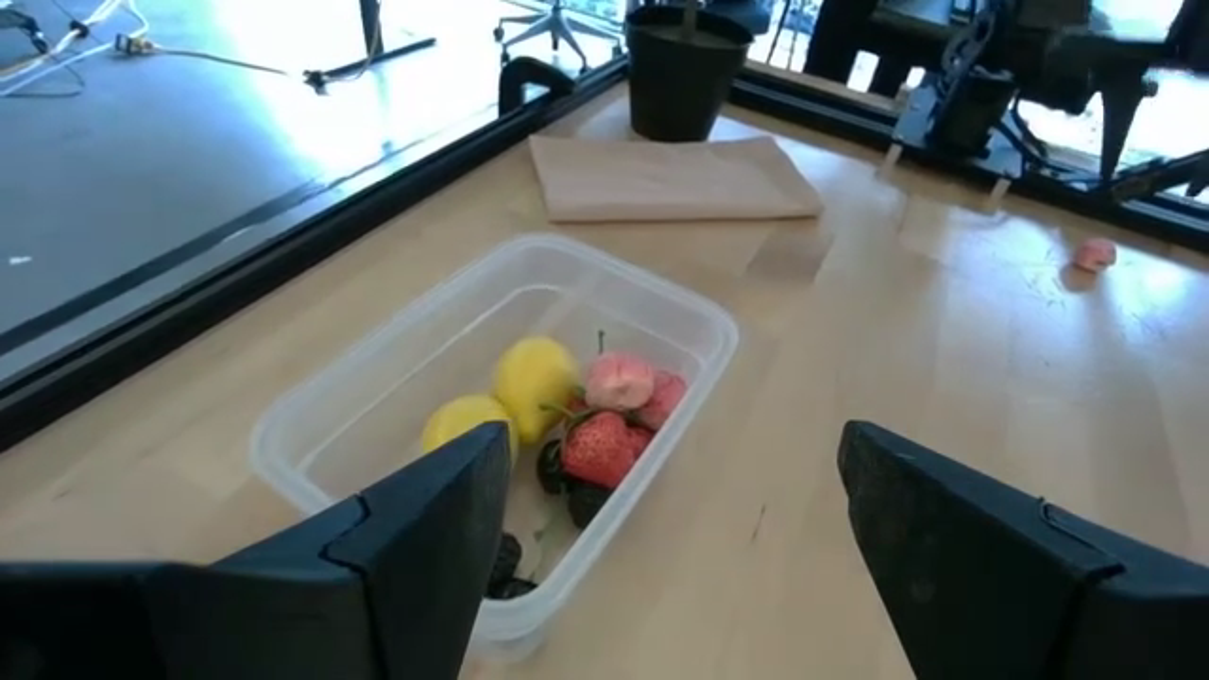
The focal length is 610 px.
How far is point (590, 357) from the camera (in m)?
0.318
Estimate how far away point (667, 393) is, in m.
0.286
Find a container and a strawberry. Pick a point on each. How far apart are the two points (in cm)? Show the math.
Container: pixel (552, 289), depth ≈ 30.8 cm
Strawberry: pixel (601, 450), depth ≈ 26.4 cm
Gap across the image ≈ 7.7 cm
Depth gap = 30.8 - 26.4 = 4.4 cm
Straight-line distance = √(gap across the image² + depth gap²) = √(7.7² + 4.4²) = 8.9 cm
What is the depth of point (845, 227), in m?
0.518
